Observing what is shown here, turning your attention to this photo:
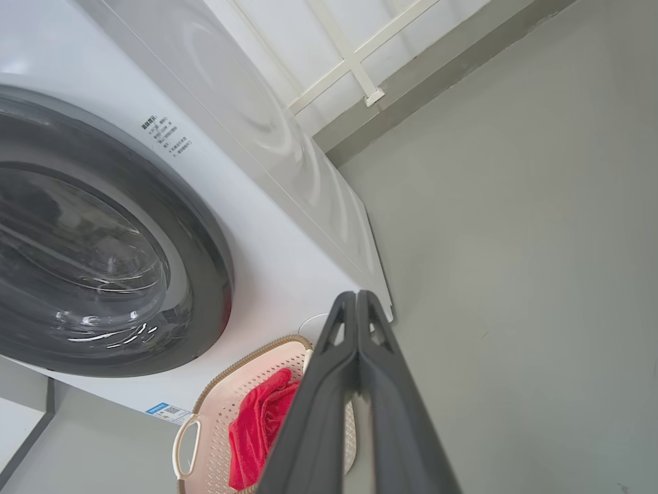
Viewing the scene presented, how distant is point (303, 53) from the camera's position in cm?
128.8

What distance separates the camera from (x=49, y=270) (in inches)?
21.79

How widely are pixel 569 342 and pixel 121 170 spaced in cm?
61.5

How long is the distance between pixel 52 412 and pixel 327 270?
6.290ft

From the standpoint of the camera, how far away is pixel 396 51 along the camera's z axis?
134.8 cm

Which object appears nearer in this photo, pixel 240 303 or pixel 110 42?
pixel 110 42

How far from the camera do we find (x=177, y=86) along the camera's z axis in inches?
16.23

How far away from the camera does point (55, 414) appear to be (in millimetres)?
1602

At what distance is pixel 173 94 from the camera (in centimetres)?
39.4

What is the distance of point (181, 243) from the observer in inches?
17.82

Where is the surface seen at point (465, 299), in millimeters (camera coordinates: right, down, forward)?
(248, 96, 599)

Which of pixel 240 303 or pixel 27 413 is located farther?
pixel 27 413

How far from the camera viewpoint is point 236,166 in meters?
0.434

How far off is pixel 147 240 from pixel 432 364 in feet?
1.619

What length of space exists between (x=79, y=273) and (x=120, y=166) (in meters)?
0.284

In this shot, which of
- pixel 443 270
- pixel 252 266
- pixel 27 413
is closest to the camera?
pixel 252 266

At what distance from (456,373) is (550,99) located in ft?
2.335

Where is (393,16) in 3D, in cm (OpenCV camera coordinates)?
(22.5, -81.1, 123.0)

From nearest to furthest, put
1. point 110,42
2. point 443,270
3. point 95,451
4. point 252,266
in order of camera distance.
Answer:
1. point 110,42
2. point 252,266
3. point 443,270
4. point 95,451

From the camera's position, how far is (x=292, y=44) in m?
1.269

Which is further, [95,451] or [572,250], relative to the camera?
[95,451]

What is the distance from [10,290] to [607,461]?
0.883 m

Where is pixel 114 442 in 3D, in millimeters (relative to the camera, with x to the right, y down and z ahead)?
(-708, 640, 1068)
